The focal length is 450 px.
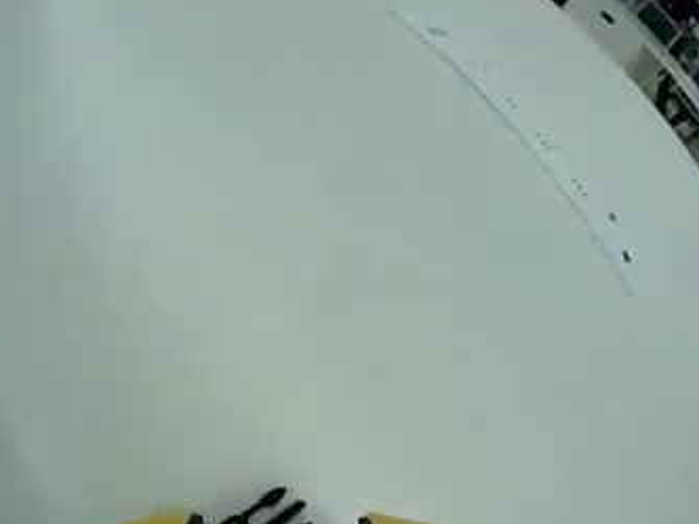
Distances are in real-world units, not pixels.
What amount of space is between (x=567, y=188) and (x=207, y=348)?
28.9 cm

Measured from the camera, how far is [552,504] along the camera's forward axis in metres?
0.169

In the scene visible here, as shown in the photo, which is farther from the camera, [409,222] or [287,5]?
[287,5]

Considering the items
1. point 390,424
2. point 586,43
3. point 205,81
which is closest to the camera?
point 390,424

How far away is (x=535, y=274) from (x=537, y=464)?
0.347ft

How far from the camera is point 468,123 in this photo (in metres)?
0.291

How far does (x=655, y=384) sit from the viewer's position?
0.252 meters

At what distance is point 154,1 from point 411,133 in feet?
0.626

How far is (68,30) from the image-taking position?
19.9cm

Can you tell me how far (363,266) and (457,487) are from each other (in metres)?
0.099

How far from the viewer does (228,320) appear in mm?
151

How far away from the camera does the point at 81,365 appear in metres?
0.121

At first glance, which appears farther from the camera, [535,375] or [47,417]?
[535,375]

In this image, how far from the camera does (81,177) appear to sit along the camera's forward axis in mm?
155

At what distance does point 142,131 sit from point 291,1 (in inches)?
7.56

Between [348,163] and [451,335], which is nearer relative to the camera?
[451,335]

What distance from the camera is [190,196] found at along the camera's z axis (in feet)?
0.561

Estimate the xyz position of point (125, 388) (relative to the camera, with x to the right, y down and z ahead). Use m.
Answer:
(-0.071, 0.039, 0.124)

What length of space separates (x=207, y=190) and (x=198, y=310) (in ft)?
0.180

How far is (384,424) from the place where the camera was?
15.6cm

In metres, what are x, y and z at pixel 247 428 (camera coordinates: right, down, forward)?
(-0.033, 0.054, 0.135)

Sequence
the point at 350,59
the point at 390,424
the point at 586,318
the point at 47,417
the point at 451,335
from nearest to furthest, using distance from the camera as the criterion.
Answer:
the point at 47,417 < the point at 390,424 < the point at 451,335 < the point at 586,318 < the point at 350,59

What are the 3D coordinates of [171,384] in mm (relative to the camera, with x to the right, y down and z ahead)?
(-57, 39, 132)
